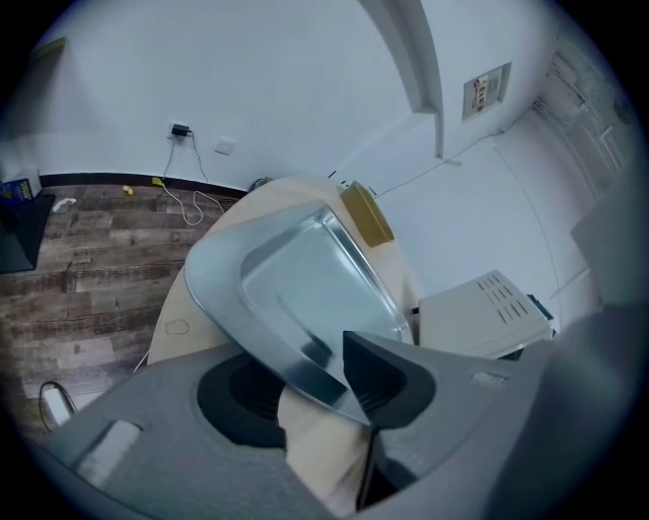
- Is it the case that the point at x=445, y=348 lies farther from the camera than the point at x=459, y=276?
[A] Yes
[B] No
- [B]
- Is the point at x=241, y=168 out past 1.5 m from the camera?
[A] Yes
[B] No
- [B]
- What depth would a depth sensor at the camera report for the point at x=345, y=269?
[A] 0.14 m
[B] 0.21 m
[C] 0.33 m
[D] 0.09 m
- [B]
- Depth to the point at x=435, y=188, please.
[A] 1.83 m
[B] 1.25 m
[C] 3.91 m
[D] 2.68 m
- [B]
- Need to know the nearer one: the point at x=319, y=232 or the point at x=461, y=256.
[A] the point at x=461, y=256
[B] the point at x=319, y=232
- [B]
